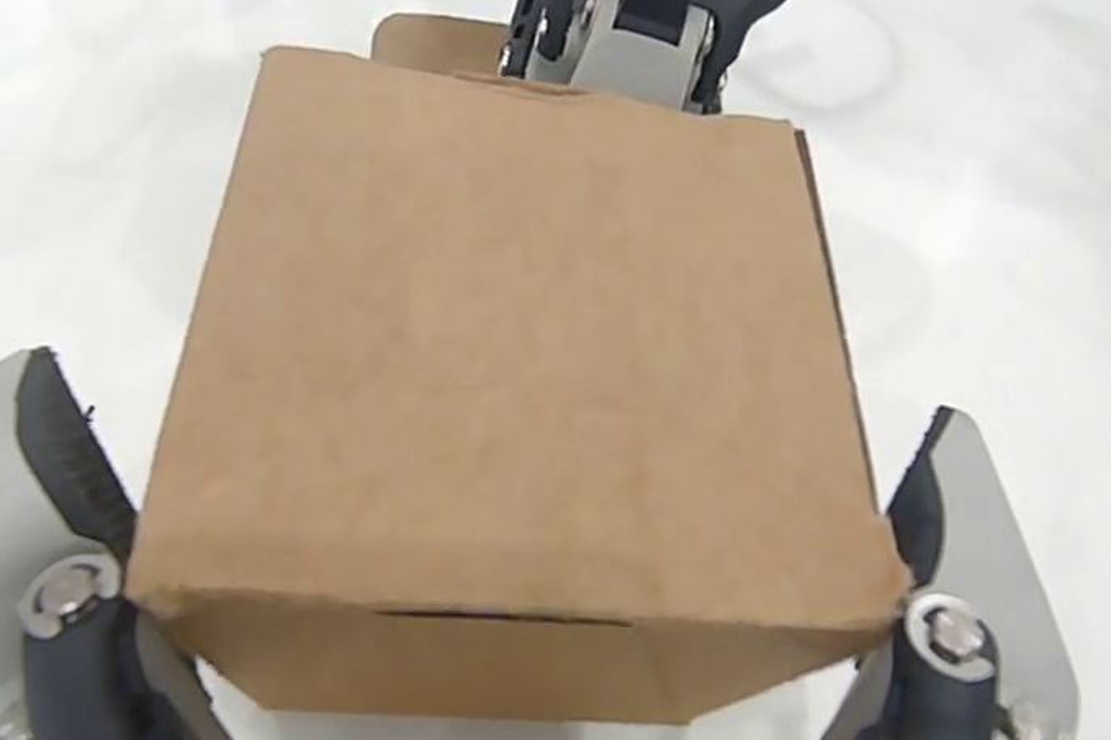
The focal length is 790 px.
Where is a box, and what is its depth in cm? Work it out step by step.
Pixel: (522, 369)
Edge pixels: (181, 362), (867, 463)
Size in the image = √((867 - 181)² + (463 - 362)²) = 693 px
Physical size ≈ 8.1 cm
Depth = focal length × physical size / size in the image = 790 × 8.1 / 693 = 9.2 cm
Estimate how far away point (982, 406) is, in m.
0.20
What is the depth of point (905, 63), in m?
0.26
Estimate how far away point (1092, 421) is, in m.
0.20
